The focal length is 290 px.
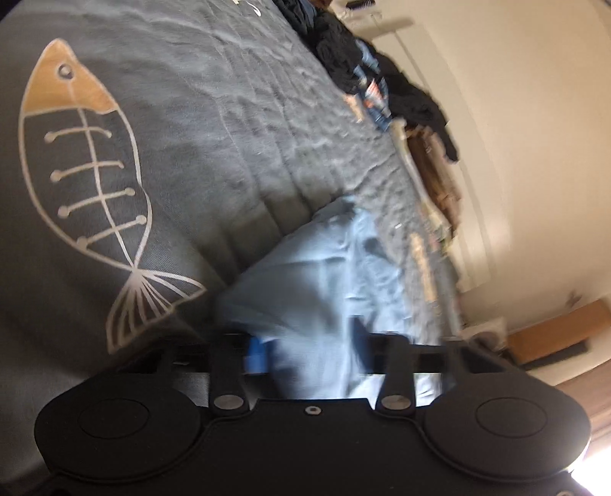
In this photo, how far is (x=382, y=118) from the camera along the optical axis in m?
0.814

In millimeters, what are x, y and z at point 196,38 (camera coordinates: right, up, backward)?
(-85, 157, -153)

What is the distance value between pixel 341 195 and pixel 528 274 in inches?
77.20

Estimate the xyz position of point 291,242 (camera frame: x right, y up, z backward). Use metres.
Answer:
(-0.012, 0.006, -0.163)

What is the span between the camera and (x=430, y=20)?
120.5 cm

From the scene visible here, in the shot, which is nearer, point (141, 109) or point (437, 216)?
point (141, 109)

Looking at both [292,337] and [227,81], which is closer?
[292,337]

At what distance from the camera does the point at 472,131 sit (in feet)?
4.497

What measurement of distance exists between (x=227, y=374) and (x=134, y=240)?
6.2cm

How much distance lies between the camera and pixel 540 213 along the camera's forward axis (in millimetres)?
1414

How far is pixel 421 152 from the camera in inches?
45.35

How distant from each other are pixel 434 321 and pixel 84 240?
686 millimetres

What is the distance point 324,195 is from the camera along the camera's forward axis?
0.270 m

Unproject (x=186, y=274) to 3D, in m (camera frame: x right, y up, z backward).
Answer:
(-0.053, -0.009, -0.112)

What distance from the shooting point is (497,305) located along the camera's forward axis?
173.0cm

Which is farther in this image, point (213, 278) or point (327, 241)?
point (327, 241)

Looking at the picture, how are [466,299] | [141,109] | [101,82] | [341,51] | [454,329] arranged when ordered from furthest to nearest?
[466,299], [454,329], [341,51], [141,109], [101,82]

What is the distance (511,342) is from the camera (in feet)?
5.416

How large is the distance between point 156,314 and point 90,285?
0.094ft

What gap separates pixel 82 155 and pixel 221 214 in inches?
3.11

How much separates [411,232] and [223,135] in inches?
24.59

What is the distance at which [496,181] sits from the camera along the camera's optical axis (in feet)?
4.704

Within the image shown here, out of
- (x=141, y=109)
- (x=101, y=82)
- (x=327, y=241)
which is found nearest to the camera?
(x=101, y=82)
